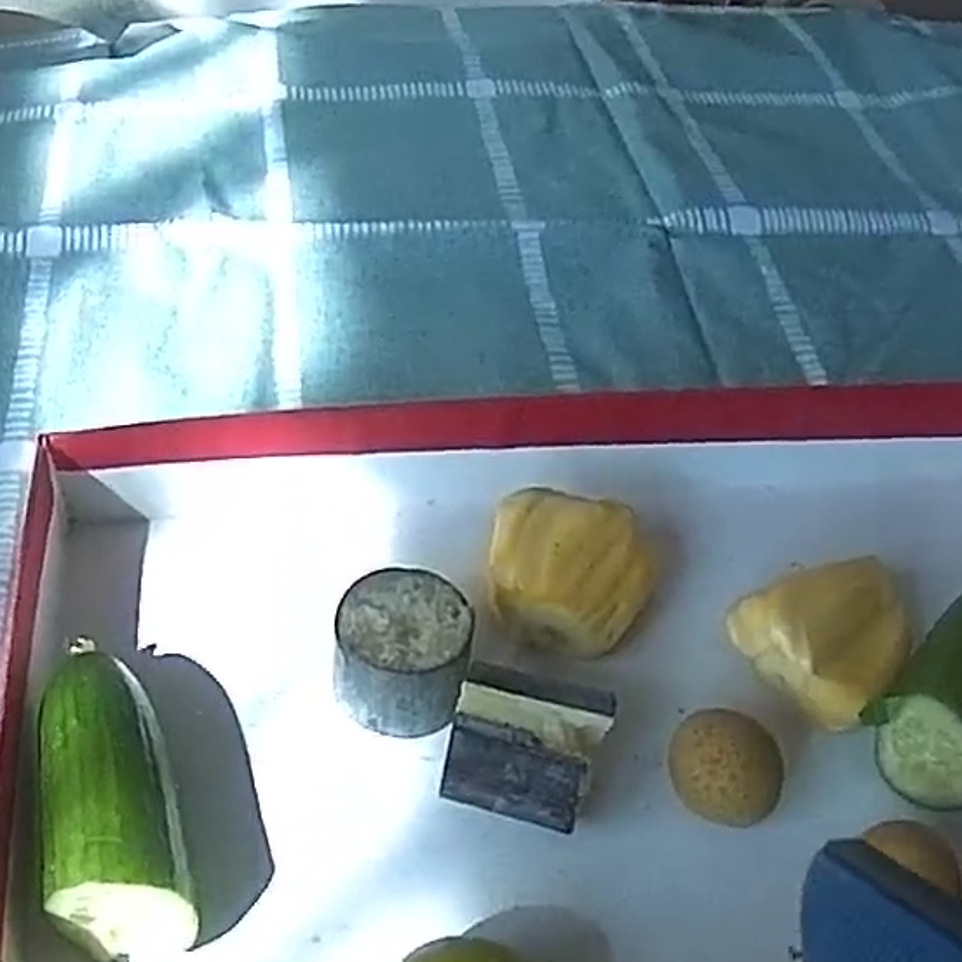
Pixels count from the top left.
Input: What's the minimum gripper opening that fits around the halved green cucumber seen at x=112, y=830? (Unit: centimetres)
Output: That'd be about 3.1 cm.
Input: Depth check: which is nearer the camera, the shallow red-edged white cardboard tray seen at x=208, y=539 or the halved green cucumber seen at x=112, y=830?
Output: The halved green cucumber is the nearer one.
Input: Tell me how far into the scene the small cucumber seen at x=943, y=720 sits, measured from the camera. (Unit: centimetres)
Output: Close to 29.7 cm.
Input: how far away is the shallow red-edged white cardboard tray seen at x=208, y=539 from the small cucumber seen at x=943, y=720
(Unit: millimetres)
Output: approx 206 mm
